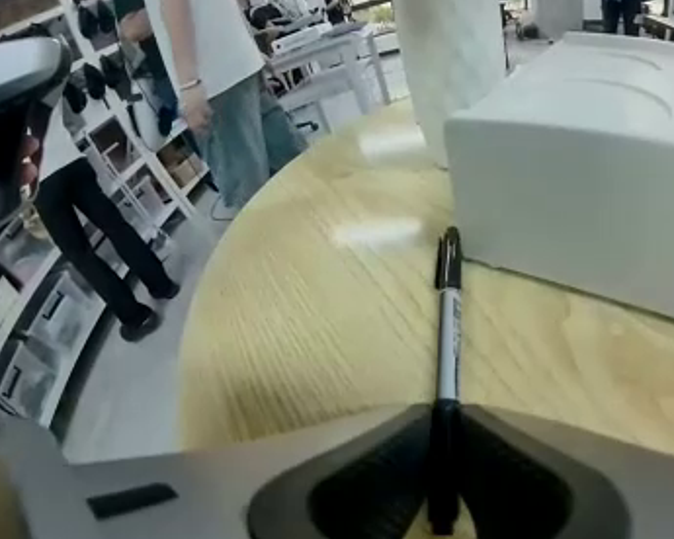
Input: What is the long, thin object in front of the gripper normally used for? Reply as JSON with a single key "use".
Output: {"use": "writing or marking"}
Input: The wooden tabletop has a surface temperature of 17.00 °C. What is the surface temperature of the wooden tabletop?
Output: The surface temperature of the wooden tabletop is 17.00 °C.
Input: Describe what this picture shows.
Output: A gripper's dark fingers are around the lower end of a black and grey marker on a rounded wooden table, with a large white object beside it and people standing near shelves in the background.
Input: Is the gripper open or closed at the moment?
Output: Partly open
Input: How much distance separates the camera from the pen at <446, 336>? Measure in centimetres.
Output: About 12.4 centimeters.
